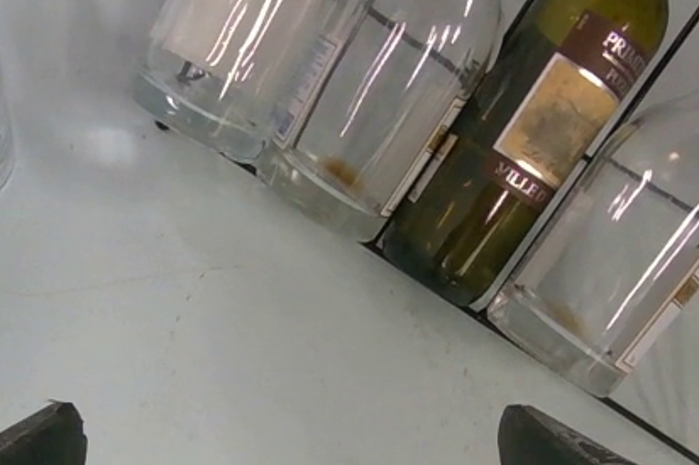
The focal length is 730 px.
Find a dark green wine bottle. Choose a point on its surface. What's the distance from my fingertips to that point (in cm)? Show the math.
Where the fingertips would meet: pixel (284, 419), depth ≈ 14.9 cm
Dark green wine bottle: pixel (583, 44), depth ≈ 38.3 cm
Forward = object depth - fingertip depth = 38.3 - 14.9 = 23.4 cm
Right of the fingertips ≈ 15.5 cm
Down from the fingertips ≈ -17.1 cm
Distance = sqrt(forward^2 + right^2 + down^2) = sqrt(23.4^2 + 15.5^2 + (-17.1)^2) = 32.9 cm
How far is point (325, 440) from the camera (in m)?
0.42
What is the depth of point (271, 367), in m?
0.43
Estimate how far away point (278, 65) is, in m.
0.42
